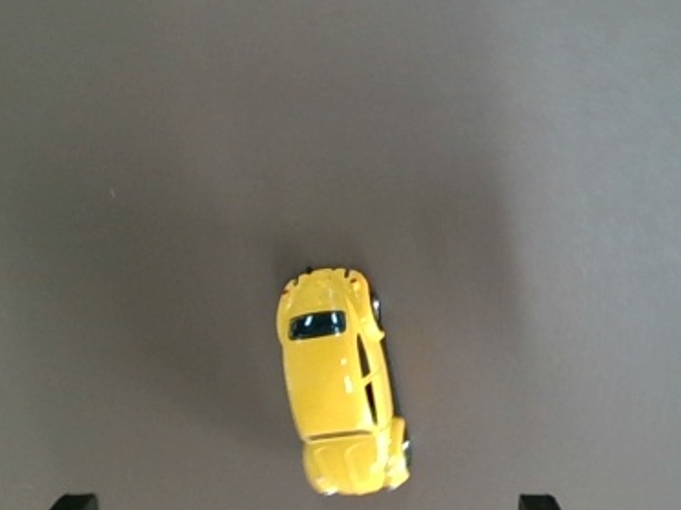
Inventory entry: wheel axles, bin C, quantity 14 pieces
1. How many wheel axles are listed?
The entry lists 14 pieces.
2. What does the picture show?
A yellow toy car sits on a plain grey surface, with two dark gripper tips at the bottom edge of the view.
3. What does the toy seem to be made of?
It seems to be made of glossy painted metal or plastic.
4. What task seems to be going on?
The gripper seems to be positioned to pick up the toy, though the photo alone doesn't confirm it.
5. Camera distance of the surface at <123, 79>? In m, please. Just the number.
0.342
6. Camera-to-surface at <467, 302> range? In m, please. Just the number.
0.321
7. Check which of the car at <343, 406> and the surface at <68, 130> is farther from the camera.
surface at <68, 130>
